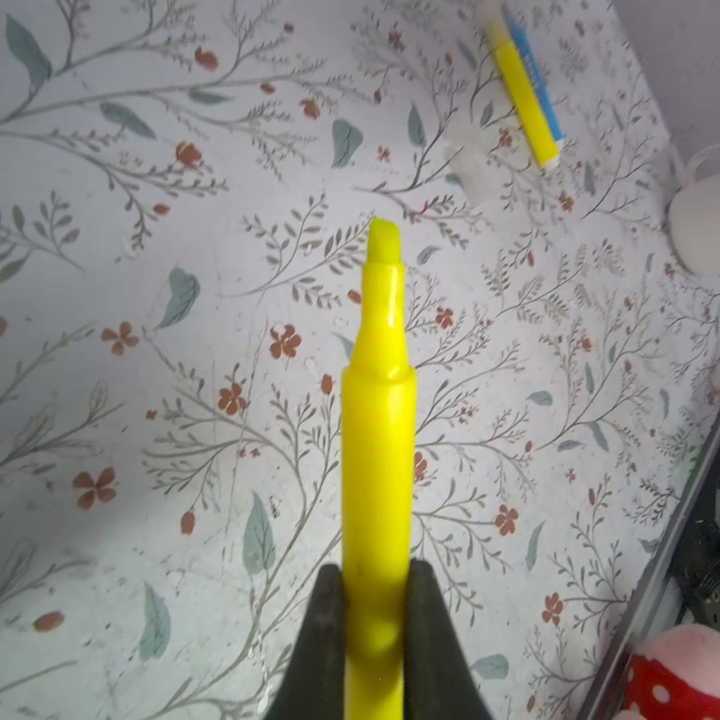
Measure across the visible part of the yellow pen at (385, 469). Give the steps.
True size ≈ 1.3 cm
Edge pixels: (342, 469), (412, 469)
Size in pixels = 412 - 342 = 70 px
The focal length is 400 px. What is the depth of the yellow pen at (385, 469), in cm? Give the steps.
Distance from the camera = focal length × true size / size in pixels = 400 × 1.3 / 70 = 7.4 cm
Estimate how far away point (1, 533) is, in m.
0.13
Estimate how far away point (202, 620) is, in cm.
15.6
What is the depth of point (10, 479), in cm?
13.6
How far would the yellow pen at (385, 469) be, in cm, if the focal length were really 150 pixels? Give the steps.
Distance from the camera = focal length × true size / size in pixels = 150 × 1.3 / 70 = 2.8 cm
